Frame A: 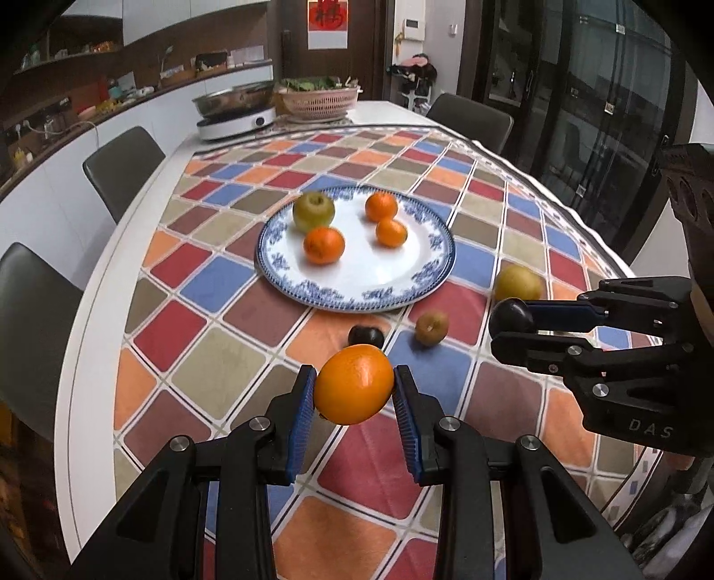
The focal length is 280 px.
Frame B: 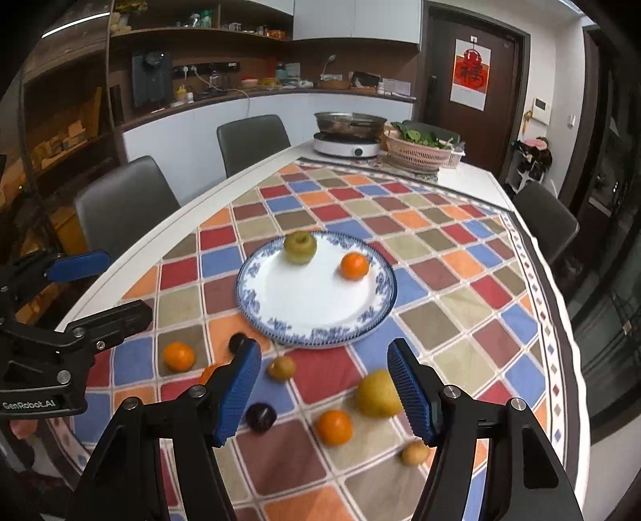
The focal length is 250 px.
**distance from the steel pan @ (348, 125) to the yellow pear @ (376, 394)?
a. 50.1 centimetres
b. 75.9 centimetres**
b. 75.9 centimetres

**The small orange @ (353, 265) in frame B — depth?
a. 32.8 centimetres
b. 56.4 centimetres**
a. 32.8 centimetres

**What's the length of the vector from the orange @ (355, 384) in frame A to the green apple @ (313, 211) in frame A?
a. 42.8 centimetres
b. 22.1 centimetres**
b. 22.1 centimetres

